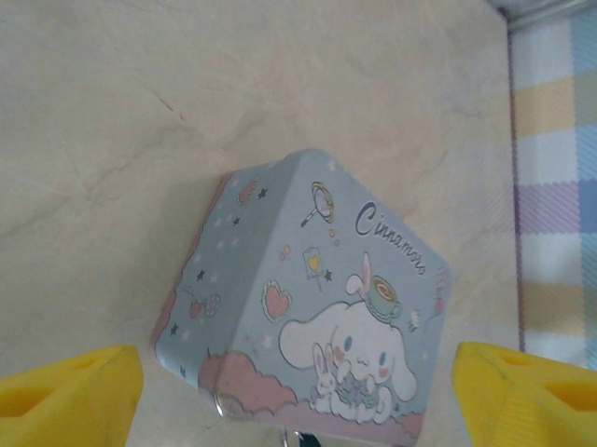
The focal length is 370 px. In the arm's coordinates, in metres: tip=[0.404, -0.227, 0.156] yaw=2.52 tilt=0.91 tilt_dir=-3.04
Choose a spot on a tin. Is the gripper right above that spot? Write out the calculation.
Tin: pixel (317, 298)
Going straight down, the gripper lands at: (117, 312)
Gap right in the image ≈ 0.067 m
Gap up in the image ≈ 0.008 m
Image right, in the arm's axes = (cos(yaw), sin(yaw)) = (cos(2.52), sin(2.52)) = (-0.813, 0.582)
Image up, in the arm's axes = (-sin(yaw), cos(yaw)) = (-0.582, -0.813)
Move = gap right * image right + gap up * image up = 0.067 * (-0.813, 0.582) + 0.008 * (-0.582, -0.813) = (-0.059, 0.032) m
New position = tip + move = (0.404, -0.227) + (-0.059, 0.032) = (0.345, -0.195) m
Length of the move = sqrt((-0.059)^2 + 0.032^2) = 0.067 m
Lined up (within 0.02 m)? 0.067 >= 0.02, so no
